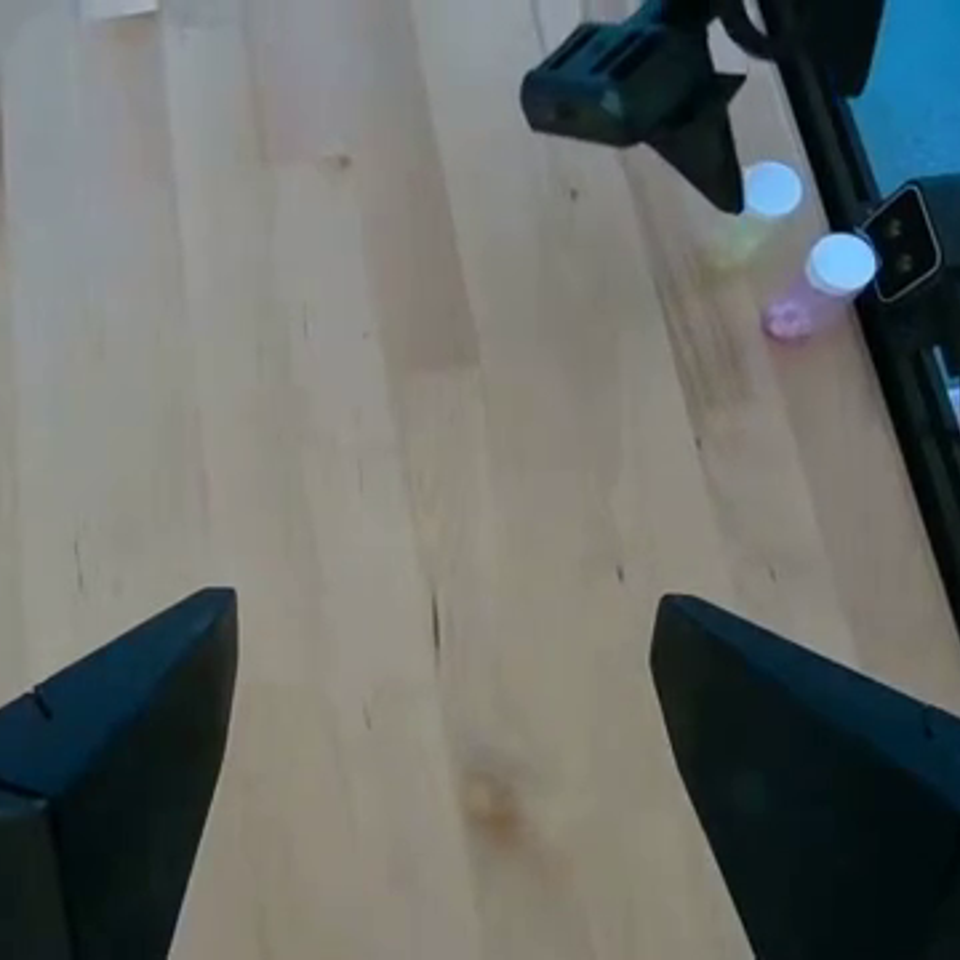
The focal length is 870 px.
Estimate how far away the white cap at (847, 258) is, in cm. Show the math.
Real span ≈ 3.1 cm
Edge pixels: (817, 289), (866, 240)
Apparent span = √((866 - 817)² + (289 - 240)²) = 69 px
Distance from the camera = focal length × real span / apparent span = 870 × 3.1 / 69 = 39.1 cm
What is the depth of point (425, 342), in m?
0.435
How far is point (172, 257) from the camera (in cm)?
45.3
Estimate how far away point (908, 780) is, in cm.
6.2
